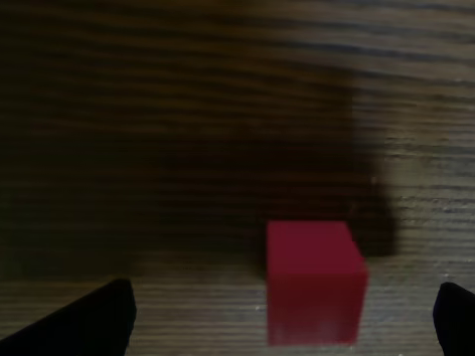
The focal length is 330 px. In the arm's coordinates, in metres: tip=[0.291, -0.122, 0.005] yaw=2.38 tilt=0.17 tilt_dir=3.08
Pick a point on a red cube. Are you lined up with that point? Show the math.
Red cube: at (315, 282)
Where the gripper would land: (281, 302)
Error right in the image ≈ 0.009 m
Error up in the image ≈ 0.014 m
Image right, in the arm's axes = (cos(yaw), sin(yaw)) = (cos(2.38), sin(2.38)) = (-0.724, 0.690)
Image up, in the arm's axes = (-sin(yaw), cos(yaw)) = (-0.690, -0.724)
Move = error right × image right + error up × image up = 0.009 × (-0.724, 0.690) + 0.014 × (-0.690, -0.724) = (-0.016, -0.004) m
New position = tip + move = (0.291, -0.122) + (-0.016, -0.004) = (0.275, -0.126) m
Distance to move = √((-0.016)² + (-0.004)²) = 0.016 m
Lined up (within 0.02 m)? 0.016 < 0.02, so yes
